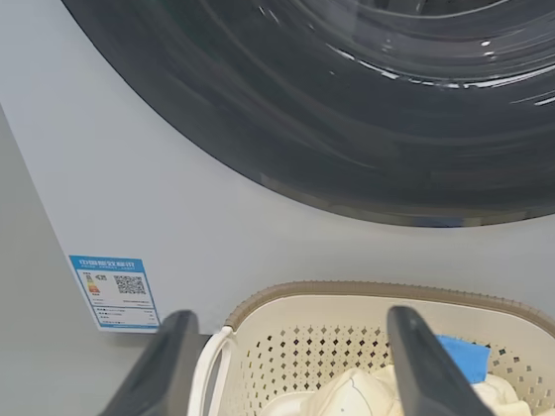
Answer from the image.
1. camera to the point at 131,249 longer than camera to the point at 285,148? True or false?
true
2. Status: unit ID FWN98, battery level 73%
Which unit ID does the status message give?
FWN98
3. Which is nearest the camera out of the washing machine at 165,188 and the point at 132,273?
The washing machine at 165,188, by the look of it.
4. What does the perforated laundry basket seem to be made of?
It seems to be made of plastic.
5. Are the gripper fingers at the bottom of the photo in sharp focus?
No, the gripper fingers look blurry.
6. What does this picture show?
It shows the front of a white washing machine with a dark round door, above a cream perforated basket holding pale fabric and something blue, with blurry gripper fingers in the foreground.
